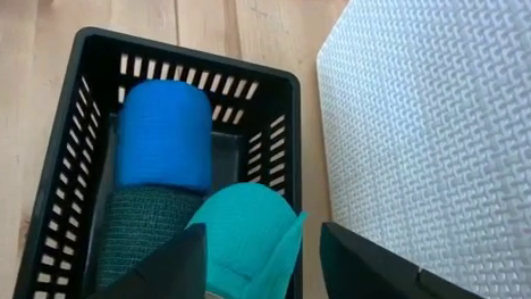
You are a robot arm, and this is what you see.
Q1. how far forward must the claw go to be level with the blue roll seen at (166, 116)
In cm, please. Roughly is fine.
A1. Approximately 8 centimeters.

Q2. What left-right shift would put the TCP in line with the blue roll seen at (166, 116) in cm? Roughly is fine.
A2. 4 centimeters left.

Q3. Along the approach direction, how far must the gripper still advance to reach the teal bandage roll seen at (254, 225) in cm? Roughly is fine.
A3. Approximately 2 centimeters.

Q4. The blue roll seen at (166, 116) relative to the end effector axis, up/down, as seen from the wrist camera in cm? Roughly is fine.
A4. 2 centimeters up.

